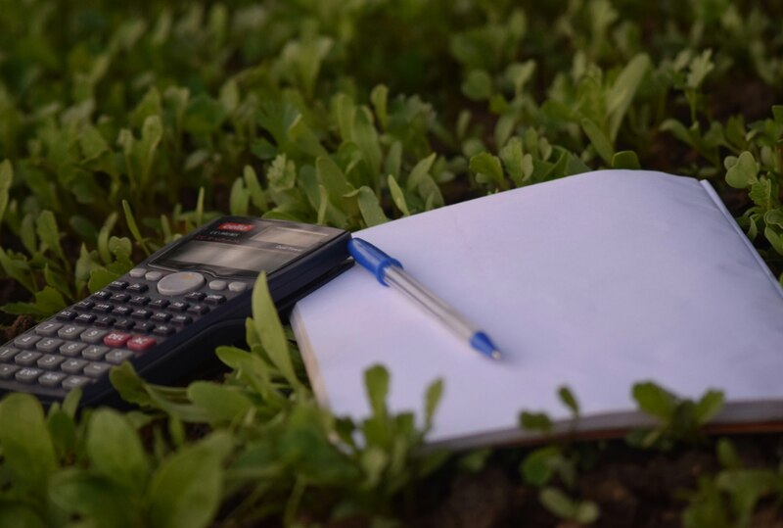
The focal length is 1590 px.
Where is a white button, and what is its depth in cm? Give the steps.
Position in the image: (180, 283)
Edge pixels: (158, 288), (203, 278)
Span in pixels = sqrt((203 - 158)^2 + (288 - 278)^2) = 46 px
Physical span ≈ 2.6 cm
Distance = focal length * physical span / span in pixels = 1590 * 2.6 / 46 = 89.9 cm
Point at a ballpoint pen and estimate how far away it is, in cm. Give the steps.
Position in the image: (419, 295)
Edge pixels: (348, 242), (499, 356)
Span in pixels = sqrt((499 - 348)^2 + (356 - 242)^2) = 189 px
Physical span ≈ 10.1 cm
Distance = focal length * physical span / span in pixels = 1590 * 10.1 / 189 = 85.0 cm
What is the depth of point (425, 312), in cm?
83.9
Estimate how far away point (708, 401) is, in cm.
74.4
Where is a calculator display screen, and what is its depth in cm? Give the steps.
Position in the image: (243, 247)
Edge pixels: (153, 263), (331, 235)
Span in pixels = sqrt((331 - 153)^2 + (263 - 235)^2) = 180 px
Physical span ≈ 10.4 cm
Distance = focal length * physical span / span in pixels = 1590 * 10.4 / 180 = 91.9 cm
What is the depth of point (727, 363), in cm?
77.4
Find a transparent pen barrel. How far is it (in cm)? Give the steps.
Position in the image: (430, 302)
Edge pixels: (386, 269), (473, 334)
Span in pixels = sqrt((473 - 386)^2 + (334 - 269)^2) = 109 px
Physical span ≈ 5.7 cm
Distance = focal length * physical span / span in pixels = 1590 * 5.7 / 109 = 83.1 cm
